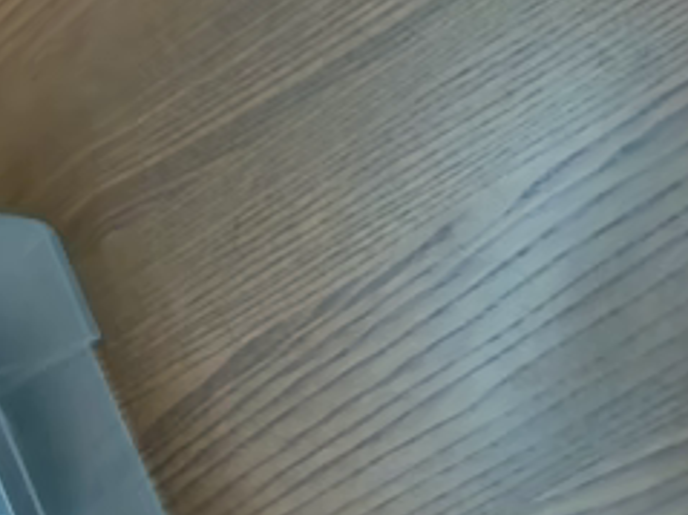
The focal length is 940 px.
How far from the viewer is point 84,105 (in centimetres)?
46.2

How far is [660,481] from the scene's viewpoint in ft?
1.254

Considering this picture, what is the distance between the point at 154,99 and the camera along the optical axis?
44.9 centimetres

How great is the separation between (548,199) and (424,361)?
0.287 ft

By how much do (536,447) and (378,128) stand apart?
15.3 cm

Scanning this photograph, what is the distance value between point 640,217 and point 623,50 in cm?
6.8

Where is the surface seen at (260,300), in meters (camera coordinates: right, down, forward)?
(-0.039, 0.020, 0.436)

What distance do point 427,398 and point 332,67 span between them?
0.502 ft

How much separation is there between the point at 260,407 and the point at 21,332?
4.66 inches

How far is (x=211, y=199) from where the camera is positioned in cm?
44.2

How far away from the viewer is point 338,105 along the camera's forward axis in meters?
0.419

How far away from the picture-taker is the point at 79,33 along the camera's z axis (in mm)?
462

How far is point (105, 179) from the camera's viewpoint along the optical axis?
460 mm

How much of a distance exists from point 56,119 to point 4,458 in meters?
0.192

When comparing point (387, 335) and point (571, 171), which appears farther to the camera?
point (387, 335)

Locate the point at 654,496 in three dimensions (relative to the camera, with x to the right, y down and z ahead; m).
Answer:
(0.125, 0.096, 0.383)

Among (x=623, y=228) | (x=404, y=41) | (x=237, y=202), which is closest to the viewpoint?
(x=623, y=228)

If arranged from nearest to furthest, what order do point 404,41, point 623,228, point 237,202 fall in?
point 623,228
point 404,41
point 237,202

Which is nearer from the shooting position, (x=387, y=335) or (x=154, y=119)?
(x=387, y=335)

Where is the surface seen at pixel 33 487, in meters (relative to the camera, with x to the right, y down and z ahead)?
(-0.118, 0.087, 0.354)

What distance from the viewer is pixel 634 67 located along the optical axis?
0.378 m

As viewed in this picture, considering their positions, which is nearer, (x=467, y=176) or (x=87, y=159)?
(x=467, y=176)

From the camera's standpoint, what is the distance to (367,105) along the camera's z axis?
0.415m
